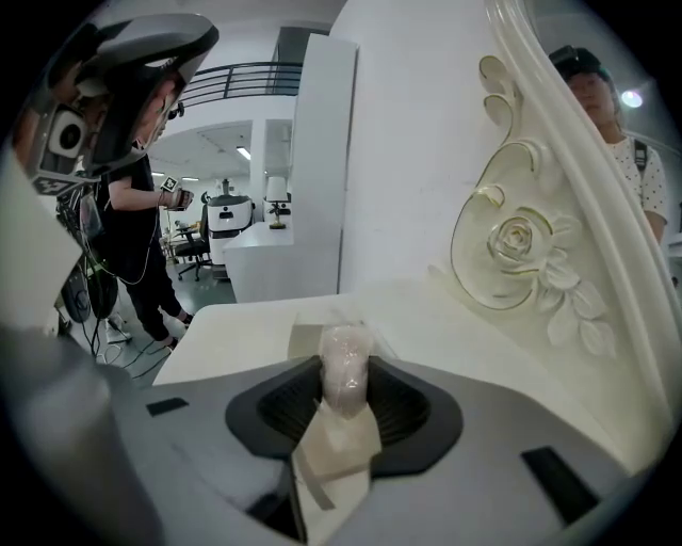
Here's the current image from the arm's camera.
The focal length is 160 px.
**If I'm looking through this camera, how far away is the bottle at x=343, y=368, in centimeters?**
Roughly 9.4 centimeters.

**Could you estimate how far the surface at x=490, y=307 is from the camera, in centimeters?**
The camera is 13.9 centimeters from the surface at x=490, y=307.

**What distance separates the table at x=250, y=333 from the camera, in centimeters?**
Close to 24.2 centimeters.

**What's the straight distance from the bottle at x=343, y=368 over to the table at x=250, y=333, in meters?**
Around 0.219 meters, point to point.

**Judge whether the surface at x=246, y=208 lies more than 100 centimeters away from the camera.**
yep

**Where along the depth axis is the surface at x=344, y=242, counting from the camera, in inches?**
Close to 32.3 inches.

